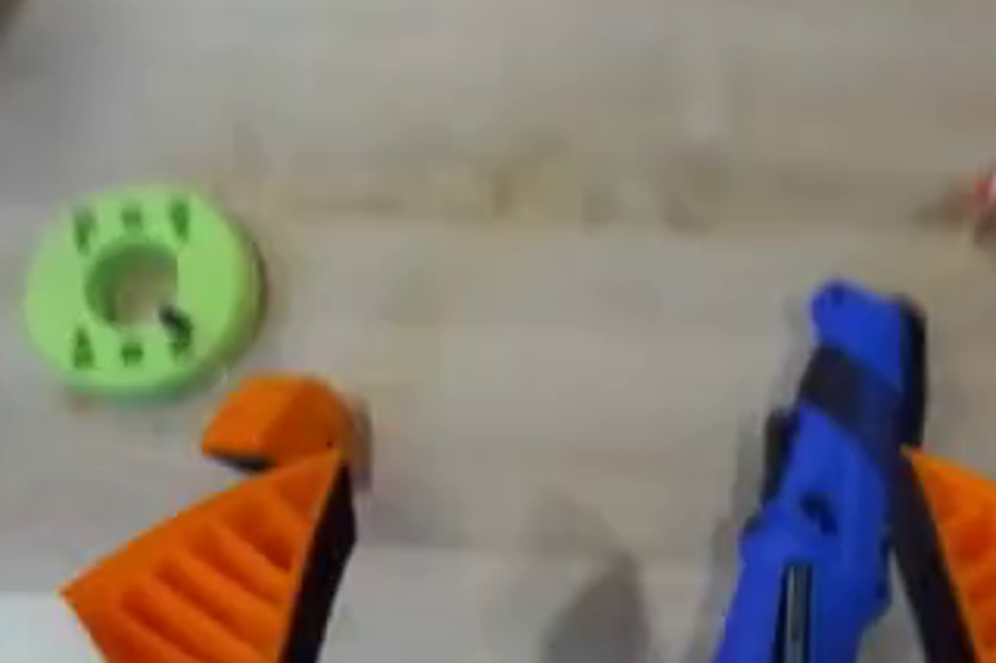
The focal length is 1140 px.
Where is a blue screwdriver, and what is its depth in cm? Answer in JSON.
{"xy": [810, 596], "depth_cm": 38.1}
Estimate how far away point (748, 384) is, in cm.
44.2
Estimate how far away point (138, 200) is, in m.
0.450
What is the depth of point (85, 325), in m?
0.439
